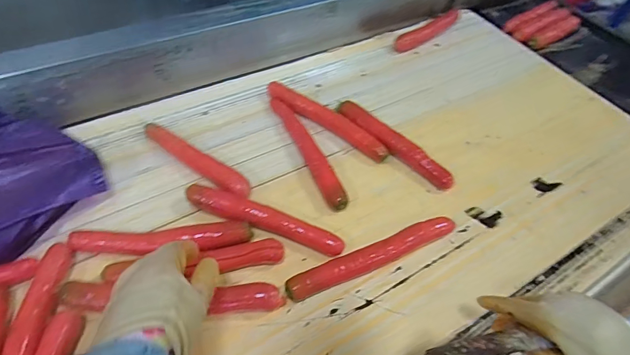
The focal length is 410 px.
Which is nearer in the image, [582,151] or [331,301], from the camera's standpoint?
[331,301]

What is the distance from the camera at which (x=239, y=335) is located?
49.9 cm

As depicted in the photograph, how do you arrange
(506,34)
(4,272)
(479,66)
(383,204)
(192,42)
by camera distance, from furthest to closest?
(506,34) > (479,66) > (192,42) > (383,204) > (4,272)

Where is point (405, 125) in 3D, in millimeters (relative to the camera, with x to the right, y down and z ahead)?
(167, -96, 775)

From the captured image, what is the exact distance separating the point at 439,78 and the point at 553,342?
22.72 inches

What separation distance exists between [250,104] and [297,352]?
0.454 metres

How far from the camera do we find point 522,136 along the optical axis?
75.7 centimetres

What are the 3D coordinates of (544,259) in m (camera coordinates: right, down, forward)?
(0.341, 0.123, 0.620)

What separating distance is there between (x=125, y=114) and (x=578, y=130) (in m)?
0.831

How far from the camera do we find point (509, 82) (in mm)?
865

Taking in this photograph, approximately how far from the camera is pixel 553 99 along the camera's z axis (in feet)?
2.769

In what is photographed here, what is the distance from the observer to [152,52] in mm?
693

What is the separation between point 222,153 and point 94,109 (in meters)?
0.223

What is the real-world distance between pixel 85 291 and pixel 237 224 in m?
0.206

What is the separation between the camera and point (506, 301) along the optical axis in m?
0.439

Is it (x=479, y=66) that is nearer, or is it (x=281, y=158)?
(x=281, y=158)

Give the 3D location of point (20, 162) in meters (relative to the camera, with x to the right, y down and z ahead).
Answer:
(-0.416, -0.021, 0.567)

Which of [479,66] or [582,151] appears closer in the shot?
[582,151]

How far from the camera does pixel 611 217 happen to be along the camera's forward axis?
2.252 feet

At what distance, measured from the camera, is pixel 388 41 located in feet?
3.096

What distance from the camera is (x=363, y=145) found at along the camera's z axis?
711 millimetres

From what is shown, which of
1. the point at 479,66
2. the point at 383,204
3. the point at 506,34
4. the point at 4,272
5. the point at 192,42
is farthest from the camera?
the point at 506,34

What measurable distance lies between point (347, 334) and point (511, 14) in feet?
3.146
